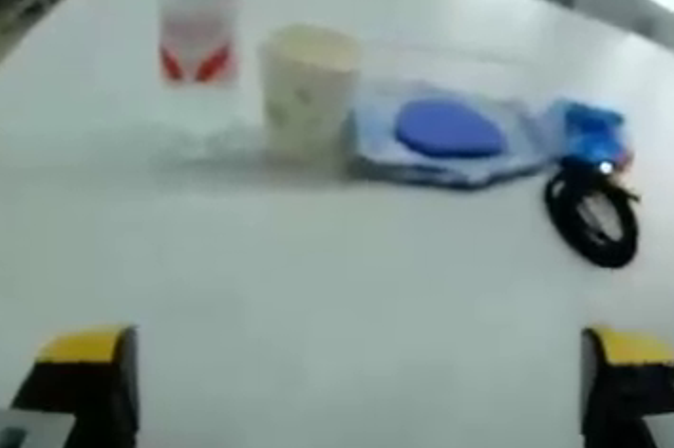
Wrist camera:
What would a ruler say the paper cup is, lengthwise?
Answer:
95 mm
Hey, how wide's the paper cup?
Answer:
59 mm
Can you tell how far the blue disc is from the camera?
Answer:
342 mm
